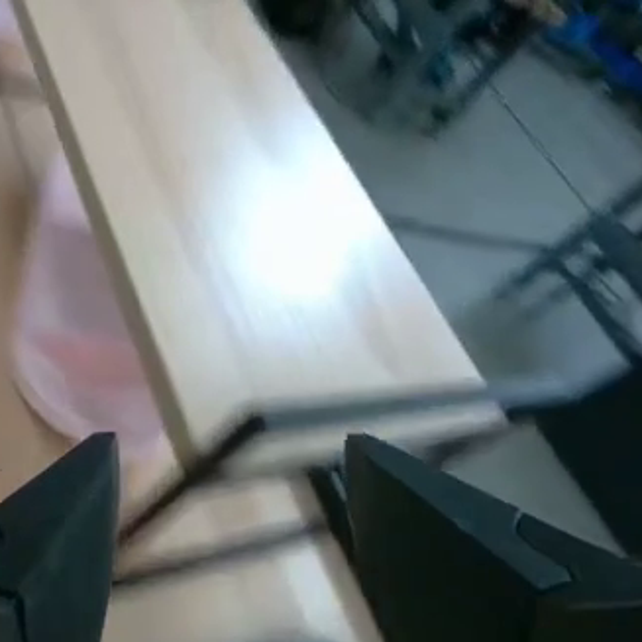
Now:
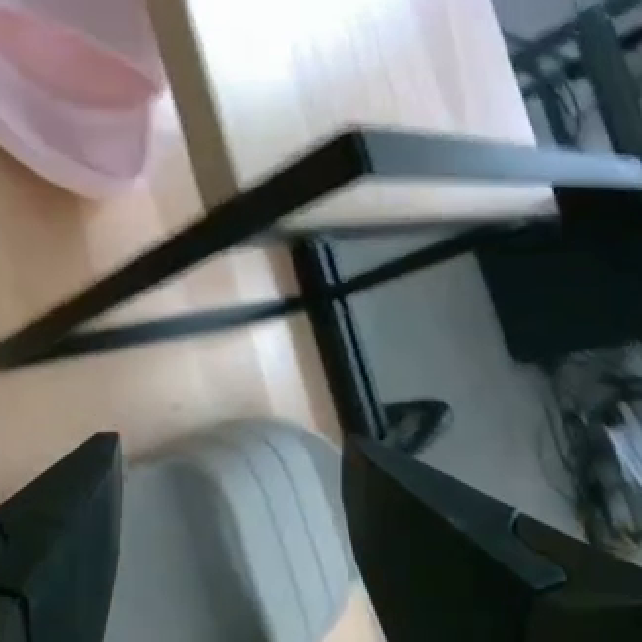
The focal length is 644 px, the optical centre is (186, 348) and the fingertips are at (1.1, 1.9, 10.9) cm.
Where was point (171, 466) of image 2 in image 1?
out of view
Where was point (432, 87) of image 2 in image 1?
[368, 347]
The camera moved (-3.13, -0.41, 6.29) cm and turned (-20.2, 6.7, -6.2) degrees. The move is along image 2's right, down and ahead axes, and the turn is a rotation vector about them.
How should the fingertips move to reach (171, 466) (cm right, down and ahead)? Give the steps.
In image 1: out of view, so can't triangulate
Depth by eye ~ 25.8 cm
Right of the camera = (x - centre x) * depth / focal length = (171 - 186) * 25.8 / 644 = -0.6 cm
Down from the camera = (y - centre y) * depth / focal length = (466 - 348) * 25.8 / 644 = 4.7 cm
Offset = (right, down, depth) - fingertips = (-0.6, 4.7, 25.8) - (1.1, 1.9, 10.9) = (-1.7, 2.8, 14.9) cm
If I closed now, would that point be between the fingertips? no
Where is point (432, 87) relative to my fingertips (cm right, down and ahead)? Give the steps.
In image 1: (368, 347)
Lens distortion: small
With the camera's turn undone = (368, 347) rotated by (20.2, -6.7, 6.2) degrees = (308, 130)
Disparity in x = 308 - 432 = -124 px
Pixels from centre = 308 - 186 = 122 px
Depth = (focal length * move right - pixels from centre * move ahead) / disparity = (644 * (-3.13) - 122 * 6.29) / (-124) = (-2015.72 - 767.38) / (-124) = -2783.1 / (-124) = 22.4 cm
Right of the camera = (x - centre x) * depth / focal length = (432 - 186) * 22.4 / 644 = 8.6 cm
Down from the camera = (y - centre y) * depth / focal length = (87 - 348) * 22.4 / 644 = -9.1 cm
Offset = (right, down, depth) - fingertips = (8.6, -9.1, 22.4) - (1.1, 1.9, 10.9) = (7.5, -11.0, 11.5) cm
If I closed now, would that point be between the fingertips? no
